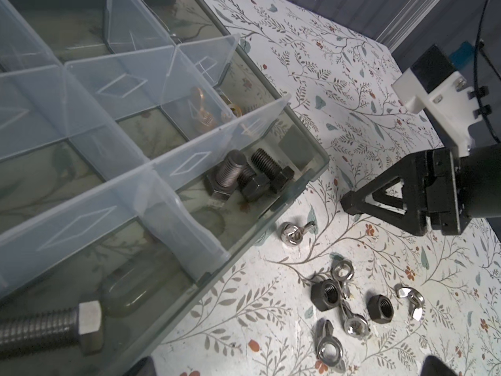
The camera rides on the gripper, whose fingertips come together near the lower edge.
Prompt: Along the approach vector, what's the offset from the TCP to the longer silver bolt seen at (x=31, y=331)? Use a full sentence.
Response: The remaining forward travel before the fingers are even with the longer silver bolt seen at (x=31, y=331) is 0.022 metres.

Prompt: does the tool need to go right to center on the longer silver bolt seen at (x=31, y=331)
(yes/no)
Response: no

